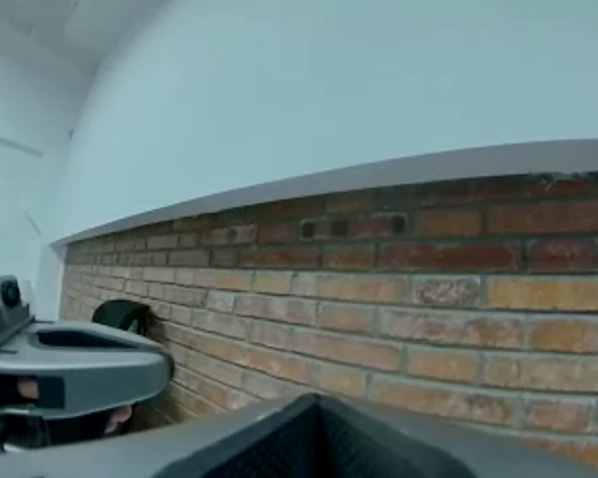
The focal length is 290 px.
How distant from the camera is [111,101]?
1.392 meters

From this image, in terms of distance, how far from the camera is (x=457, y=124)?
322mm

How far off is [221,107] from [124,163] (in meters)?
0.553

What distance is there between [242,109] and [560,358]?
0.712m

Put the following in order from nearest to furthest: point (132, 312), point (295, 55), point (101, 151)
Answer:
1. point (295, 55)
2. point (132, 312)
3. point (101, 151)

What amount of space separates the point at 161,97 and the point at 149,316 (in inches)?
28.67

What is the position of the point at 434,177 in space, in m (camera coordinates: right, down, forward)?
(0.201, -0.095, 0.407)

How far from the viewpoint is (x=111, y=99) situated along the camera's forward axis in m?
1.413

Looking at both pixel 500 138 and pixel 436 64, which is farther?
pixel 436 64

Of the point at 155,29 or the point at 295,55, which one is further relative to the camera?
the point at 155,29

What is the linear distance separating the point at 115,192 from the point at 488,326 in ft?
3.808

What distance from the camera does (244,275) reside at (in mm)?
692

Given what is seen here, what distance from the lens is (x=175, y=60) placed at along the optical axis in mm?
929

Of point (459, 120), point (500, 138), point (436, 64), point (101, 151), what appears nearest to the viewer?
point (500, 138)

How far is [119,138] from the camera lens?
110.5 centimetres

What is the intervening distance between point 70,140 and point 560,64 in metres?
2.863

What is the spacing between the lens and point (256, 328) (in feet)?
2.091

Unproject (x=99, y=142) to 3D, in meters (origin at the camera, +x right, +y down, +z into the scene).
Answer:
(-1.005, -0.490, 1.326)

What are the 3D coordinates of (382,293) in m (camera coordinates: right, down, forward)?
(0.142, 0.093, 0.481)

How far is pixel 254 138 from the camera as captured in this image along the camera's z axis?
546 millimetres

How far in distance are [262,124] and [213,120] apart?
17.8cm

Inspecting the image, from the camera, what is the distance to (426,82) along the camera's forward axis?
359 mm

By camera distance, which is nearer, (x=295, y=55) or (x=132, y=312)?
(x=295, y=55)
